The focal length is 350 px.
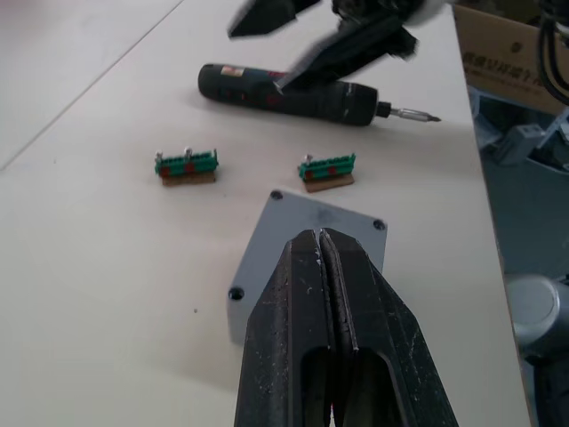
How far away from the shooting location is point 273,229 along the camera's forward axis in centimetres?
19.0

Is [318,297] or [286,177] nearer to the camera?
[318,297]

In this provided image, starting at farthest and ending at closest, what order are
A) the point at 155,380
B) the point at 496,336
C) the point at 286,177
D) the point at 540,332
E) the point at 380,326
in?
the point at 540,332 → the point at 286,177 → the point at 496,336 → the point at 155,380 → the point at 380,326

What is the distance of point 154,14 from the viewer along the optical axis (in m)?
0.439

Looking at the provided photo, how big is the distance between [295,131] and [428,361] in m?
0.288

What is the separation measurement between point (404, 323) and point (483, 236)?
0.255 metres

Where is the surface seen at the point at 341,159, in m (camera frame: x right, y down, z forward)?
(0.046, -0.043, 0.289)

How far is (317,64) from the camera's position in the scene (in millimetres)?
203

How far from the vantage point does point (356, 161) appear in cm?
31.3

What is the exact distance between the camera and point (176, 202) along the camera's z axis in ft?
0.854

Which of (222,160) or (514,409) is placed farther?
(222,160)

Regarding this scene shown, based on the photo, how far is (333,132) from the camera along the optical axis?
33.4cm

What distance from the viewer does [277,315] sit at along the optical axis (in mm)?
64

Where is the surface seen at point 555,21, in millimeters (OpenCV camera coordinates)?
(177, -125, 227)

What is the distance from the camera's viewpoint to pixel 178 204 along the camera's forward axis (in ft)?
0.851

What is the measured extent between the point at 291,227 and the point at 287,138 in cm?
14.8

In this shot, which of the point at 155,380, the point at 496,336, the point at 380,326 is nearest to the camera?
the point at 380,326

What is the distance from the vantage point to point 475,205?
11.81 inches

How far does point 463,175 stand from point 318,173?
0.467 ft

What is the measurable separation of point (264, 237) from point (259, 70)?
198 millimetres

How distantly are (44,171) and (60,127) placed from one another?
5.2 cm

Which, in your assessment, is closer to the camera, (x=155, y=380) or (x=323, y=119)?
(x=155, y=380)

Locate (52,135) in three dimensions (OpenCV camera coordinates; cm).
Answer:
(-19.3, -6.3, 28.6)
